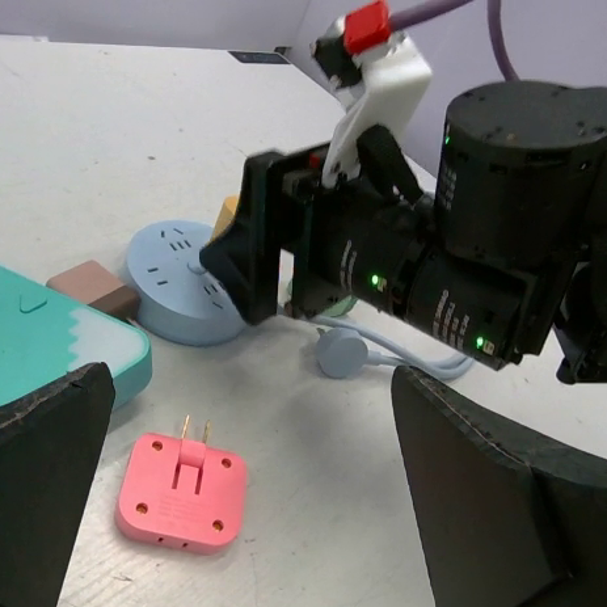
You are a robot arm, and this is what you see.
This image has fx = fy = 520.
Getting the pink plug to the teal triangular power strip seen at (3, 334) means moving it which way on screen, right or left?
Left.
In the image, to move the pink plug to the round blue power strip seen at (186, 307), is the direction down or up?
Up.
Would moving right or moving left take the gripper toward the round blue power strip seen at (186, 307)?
Left.
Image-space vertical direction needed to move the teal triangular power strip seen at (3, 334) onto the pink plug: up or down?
Down.
